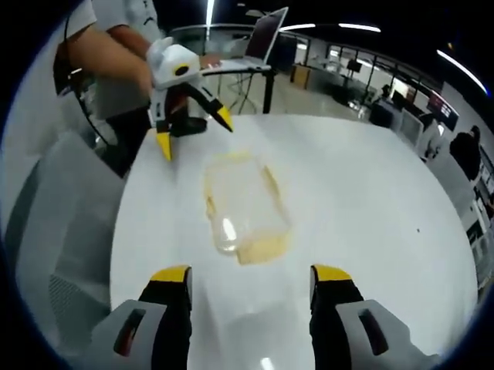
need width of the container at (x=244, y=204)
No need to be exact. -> Approximately 116 mm
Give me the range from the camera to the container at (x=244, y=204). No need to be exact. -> Approximately 248 mm
